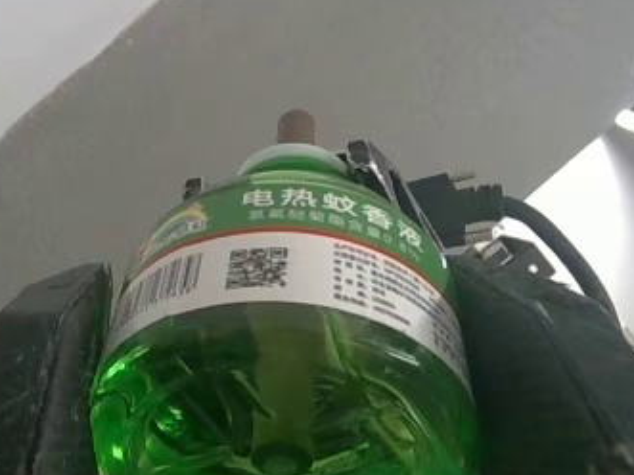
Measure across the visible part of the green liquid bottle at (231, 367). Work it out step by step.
Physical size ≈ 4.1 cm
Endpoints: (91, 392), (457, 327)
Size in the image = √((457 - 91)² + (392 - 327)²) = 372 px
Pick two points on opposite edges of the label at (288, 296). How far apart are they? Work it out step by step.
Physical size ≈ 3.7 cm
Endpoints: (129, 282), (453, 311)
Size in the image = √((453 - 129)² + (311 - 282)²) = 325 px
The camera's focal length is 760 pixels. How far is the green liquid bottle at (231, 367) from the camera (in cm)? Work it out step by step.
Depth = focal length · physical size / size in the image = 760 · 4.1 / 372 = 8.4 cm
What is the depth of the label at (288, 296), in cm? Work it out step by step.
Depth = focal length · physical size / size in the image = 760 · 3.7 / 325 = 8.7 cm
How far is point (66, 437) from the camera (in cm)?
7.4
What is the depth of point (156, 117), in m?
0.680
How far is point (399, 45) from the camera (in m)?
0.693
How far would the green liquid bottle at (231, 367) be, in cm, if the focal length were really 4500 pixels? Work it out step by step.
Depth = focal length · physical size / size in the image = 4500 · 4.1 / 372 = 49.6 cm
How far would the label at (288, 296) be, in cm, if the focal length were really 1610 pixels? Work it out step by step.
Depth = focal length · physical size / size in the image = 1610 · 3.7 / 325 = 18.3 cm
